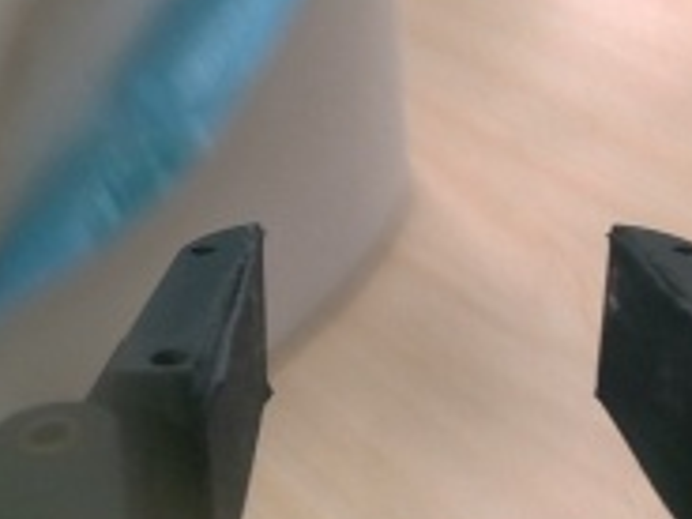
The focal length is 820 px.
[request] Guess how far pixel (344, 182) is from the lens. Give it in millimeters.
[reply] About 250 mm.
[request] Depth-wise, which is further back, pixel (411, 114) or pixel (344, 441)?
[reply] Looks like pixel (411, 114).
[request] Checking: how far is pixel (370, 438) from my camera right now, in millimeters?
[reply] Estimated at 247 mm.
